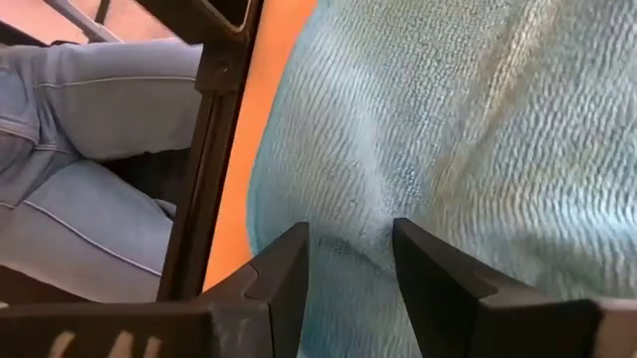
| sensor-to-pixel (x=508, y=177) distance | 98mm |
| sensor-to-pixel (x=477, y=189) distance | 101mm |
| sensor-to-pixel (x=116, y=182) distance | 416mm |
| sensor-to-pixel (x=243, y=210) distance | 121mm |
